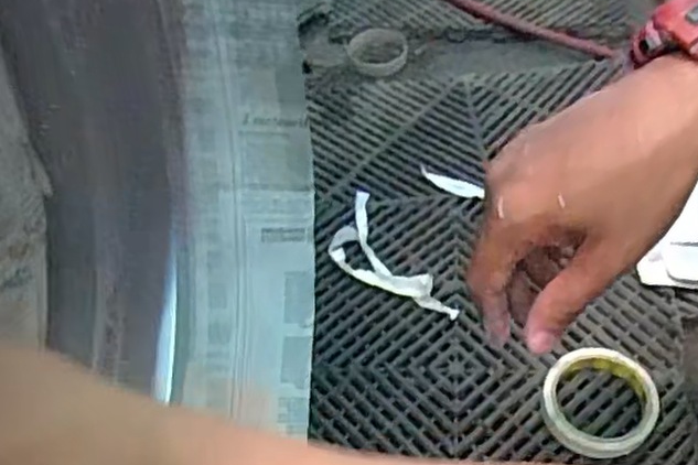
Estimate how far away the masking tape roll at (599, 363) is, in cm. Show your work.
Edge pixels: (541, 404), (661, 404)
Actual span ≈ 10.2 cm
Apparent span = 661 − 541 = 120 px
Focal length ≈ 770 px
Distance = focal length × actual span ÷ apparent span = 770 × 10.2 ÷ 120 = 65.4 cm
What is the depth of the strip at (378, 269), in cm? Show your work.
Edge pixels: (356, 191), (455, 319)
Actual span ≈ 15.8 cm
Apparent span = √((455 − 356)² + (319 − 191)²) = 162 px
Distance = focal length × actual span ÷ apparent span = 770 × 15.8 ÷ 162 = 75.1 cm
